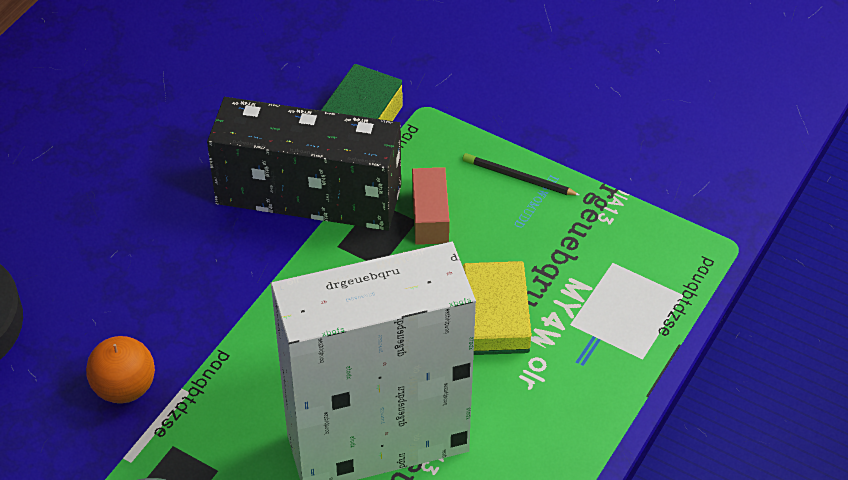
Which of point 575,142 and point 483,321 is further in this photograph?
point 575,142

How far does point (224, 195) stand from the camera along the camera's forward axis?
1.697 meters

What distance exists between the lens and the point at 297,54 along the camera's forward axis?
6.064 ft

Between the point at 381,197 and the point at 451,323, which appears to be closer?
the point at 451,323

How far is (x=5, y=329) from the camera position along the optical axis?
157.4 centimetres

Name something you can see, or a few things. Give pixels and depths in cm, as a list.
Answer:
- box (376, 363): 138.0 cm
- block (430, 205): 166.5 cm

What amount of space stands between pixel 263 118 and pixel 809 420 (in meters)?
1.034

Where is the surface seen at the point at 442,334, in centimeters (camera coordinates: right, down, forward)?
(1.5, 7.6, 137.6)

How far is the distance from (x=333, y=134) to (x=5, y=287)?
34.3 centimetres

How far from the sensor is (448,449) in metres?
1.514

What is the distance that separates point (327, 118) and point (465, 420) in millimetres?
351

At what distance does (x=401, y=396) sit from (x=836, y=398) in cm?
110.9

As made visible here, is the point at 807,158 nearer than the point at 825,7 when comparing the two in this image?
Yes

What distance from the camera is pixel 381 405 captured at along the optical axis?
142.9cm

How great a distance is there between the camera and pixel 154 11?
189.1 centimetres

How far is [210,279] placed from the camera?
1.652 meters

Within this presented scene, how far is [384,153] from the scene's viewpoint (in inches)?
64.11

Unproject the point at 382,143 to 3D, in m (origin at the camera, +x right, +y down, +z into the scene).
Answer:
(-0.040, -0.093, 1.637)
